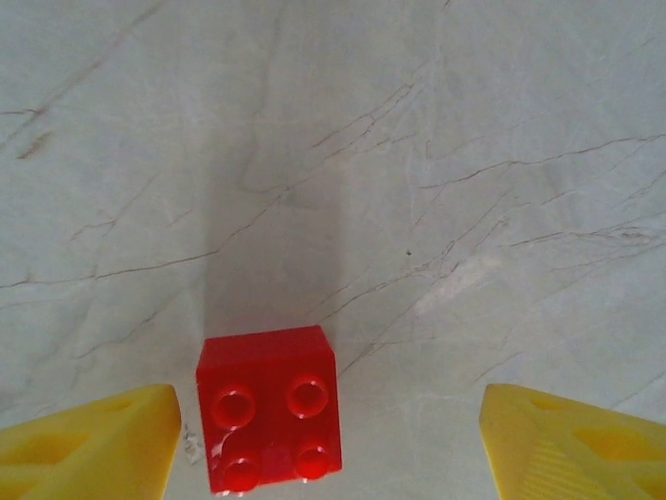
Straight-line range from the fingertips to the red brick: 1.4 cm.
